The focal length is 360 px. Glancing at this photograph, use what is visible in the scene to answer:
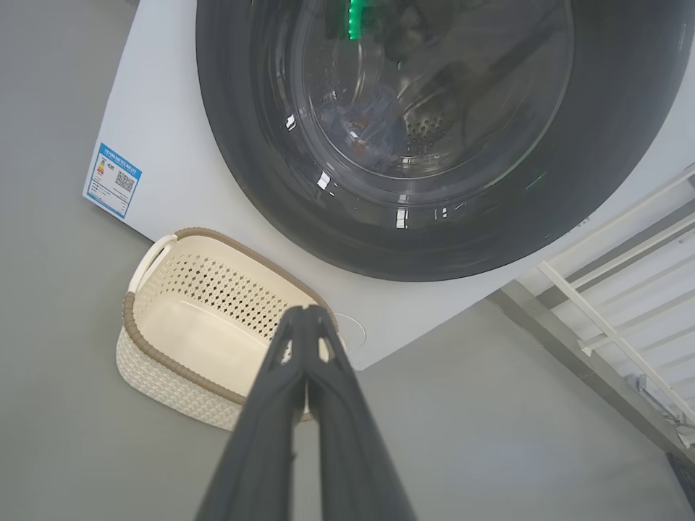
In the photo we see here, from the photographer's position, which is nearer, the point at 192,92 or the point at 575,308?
the point at 192,92

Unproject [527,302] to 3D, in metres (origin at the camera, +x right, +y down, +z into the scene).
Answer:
(0.748, 0.177, 1.531)

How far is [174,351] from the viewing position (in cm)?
48.4

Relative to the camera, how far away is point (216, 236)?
1.605 feet

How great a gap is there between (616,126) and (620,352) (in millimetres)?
1532

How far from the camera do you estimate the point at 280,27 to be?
0.348 meters

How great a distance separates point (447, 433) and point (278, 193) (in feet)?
2.156

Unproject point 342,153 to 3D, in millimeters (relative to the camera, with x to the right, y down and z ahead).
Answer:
(-6, -136, 446)

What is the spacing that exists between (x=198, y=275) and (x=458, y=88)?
0.431 meters

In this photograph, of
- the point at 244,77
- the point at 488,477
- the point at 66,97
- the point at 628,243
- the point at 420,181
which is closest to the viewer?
the point at 244,77

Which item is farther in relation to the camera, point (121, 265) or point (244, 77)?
point (121, 265)

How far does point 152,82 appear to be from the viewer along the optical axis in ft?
1.269

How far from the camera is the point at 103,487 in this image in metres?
0.342

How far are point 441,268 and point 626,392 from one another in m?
1.570

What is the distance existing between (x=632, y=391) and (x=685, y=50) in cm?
172.7

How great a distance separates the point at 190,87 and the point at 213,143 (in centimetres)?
6.9

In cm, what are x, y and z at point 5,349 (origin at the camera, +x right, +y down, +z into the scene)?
(-38.2, 10.1, 35.1)

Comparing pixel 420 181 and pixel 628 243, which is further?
pixel 628 243

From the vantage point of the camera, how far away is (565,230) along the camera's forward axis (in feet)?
1.320

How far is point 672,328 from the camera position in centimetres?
137.6

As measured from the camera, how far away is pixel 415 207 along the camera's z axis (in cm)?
45.6

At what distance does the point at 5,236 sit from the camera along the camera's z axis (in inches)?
16.21

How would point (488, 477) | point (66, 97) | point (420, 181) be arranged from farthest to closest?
1. point (488, 477)
2. point (66, 97)
3. point (420, 181)
